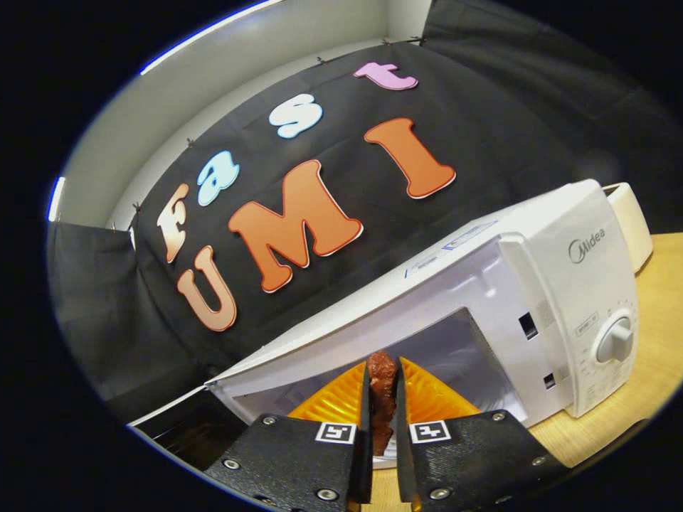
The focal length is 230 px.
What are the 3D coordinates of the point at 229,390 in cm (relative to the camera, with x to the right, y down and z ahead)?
(-14.7, 17.9, 20.0)

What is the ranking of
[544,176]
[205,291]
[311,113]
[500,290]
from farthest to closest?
[205,291], [311,113], [544,176], [500,290]

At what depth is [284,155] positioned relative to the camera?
65.1cm

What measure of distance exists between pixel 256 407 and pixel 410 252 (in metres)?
0.519

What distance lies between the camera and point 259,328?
2.213 feet

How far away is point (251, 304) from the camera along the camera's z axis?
0.677m

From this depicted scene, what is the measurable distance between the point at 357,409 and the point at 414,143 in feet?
2.256

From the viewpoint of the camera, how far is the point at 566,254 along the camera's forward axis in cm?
7.4

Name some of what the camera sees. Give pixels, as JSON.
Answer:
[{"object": "round knob", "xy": [614, 339]}]

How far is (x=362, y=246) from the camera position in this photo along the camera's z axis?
0.595 m

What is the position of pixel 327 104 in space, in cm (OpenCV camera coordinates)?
(-8.0, -60.6, 62.2)

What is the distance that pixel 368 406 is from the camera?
81mm

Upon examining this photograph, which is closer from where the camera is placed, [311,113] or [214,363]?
[311,113]

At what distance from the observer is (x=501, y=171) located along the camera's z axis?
0.490 m

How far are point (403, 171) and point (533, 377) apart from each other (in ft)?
1.973

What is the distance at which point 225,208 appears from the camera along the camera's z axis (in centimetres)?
69.7

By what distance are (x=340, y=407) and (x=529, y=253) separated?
0.128 meters

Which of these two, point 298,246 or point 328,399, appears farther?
point 298,246
